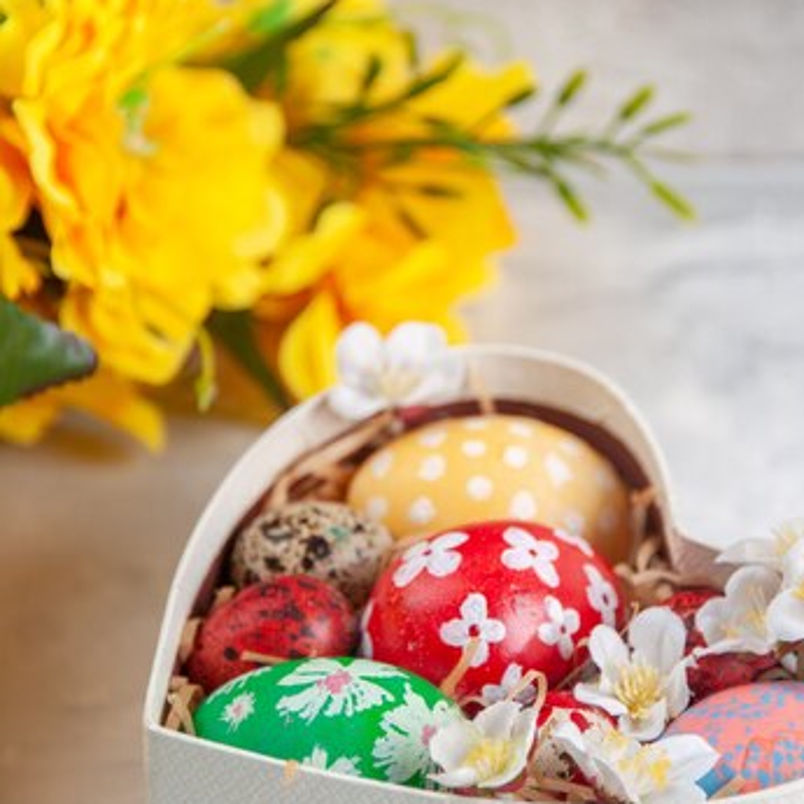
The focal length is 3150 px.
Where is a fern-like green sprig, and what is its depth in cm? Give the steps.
Position in the image: (502, 154)
Opposite edges: (301, 131), (683, 154)
Span in the image = √((683 - 301)² + (154 - 131)²) = 383 px
Physical span ≈ 10.6 cm
Distance from the camera = focal length × physical span / span in the image = 3150 × 10.6 / 383 = 87.2 cm
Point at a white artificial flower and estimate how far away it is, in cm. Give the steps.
Position in the image: (637, 763)
Opposite edges: (553, 742), (702, 777)
Span in the image = √((702 - 553)² + (777 - 742)²) = 153 px
Physical span ≈ 2.9 cm
Distance from the camera = focal length × physical span / span in the image = 3150 × 2.9 / 153 = 59.7 cm
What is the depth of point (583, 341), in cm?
92.3
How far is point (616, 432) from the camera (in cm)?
75.2
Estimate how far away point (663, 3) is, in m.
1.011
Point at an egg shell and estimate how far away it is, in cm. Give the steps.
Position in the image: (495, 481)
Opposite edges: (357, 471), (625, 490)
Span in the image = √((625 - 357)² + (490 - 471)²) = 269 px
Physical span ≈ 6.2 cm
Distance from the camera = focal length × physical span / span in the image = 3150 × 6.2 / 269 = 72.6 cm
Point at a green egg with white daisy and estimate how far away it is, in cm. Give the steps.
Position in the image: (332, 716)
Opposite edges: (199, 707), (455, 718)
Span in the image = √((455 - 199)² + (718 - 707)²) = 256 px
Physical span ≈ 5.0 cm
Distance from the camera = focal length × physical span / span in the image = 3150 × 5.0 / 256 = 61.5 cm
